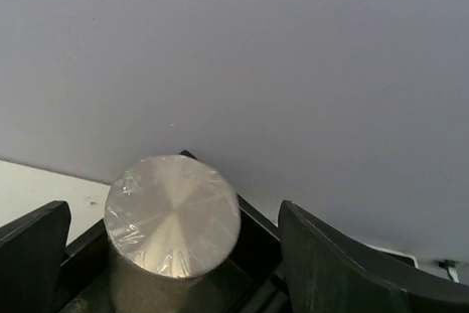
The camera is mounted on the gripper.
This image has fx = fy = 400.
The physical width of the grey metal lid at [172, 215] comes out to 6.5 centimetres.
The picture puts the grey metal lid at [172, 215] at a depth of 18.7 centimetres.
